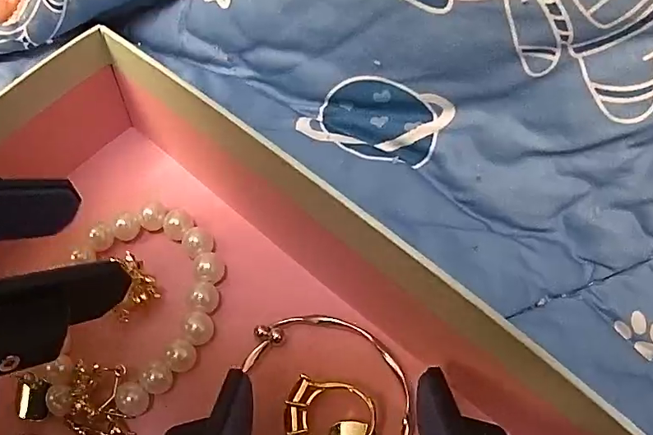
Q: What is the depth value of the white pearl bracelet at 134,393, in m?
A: 0.129
